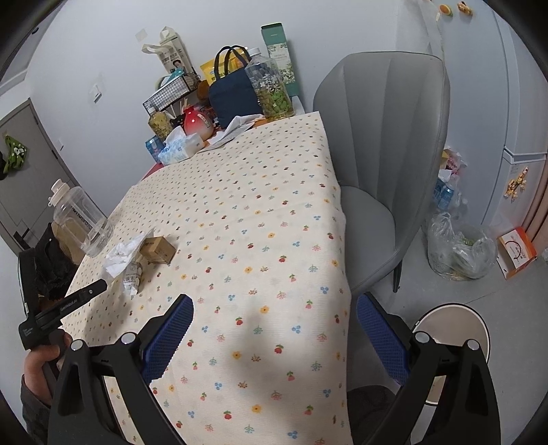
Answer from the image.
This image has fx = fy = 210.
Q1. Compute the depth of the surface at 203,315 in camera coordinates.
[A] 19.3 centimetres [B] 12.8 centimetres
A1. A

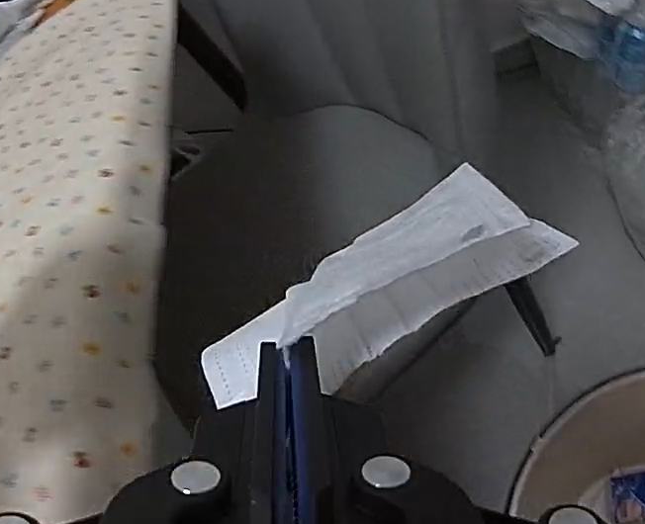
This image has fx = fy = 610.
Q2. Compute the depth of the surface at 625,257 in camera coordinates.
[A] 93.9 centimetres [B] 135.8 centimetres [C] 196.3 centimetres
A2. A

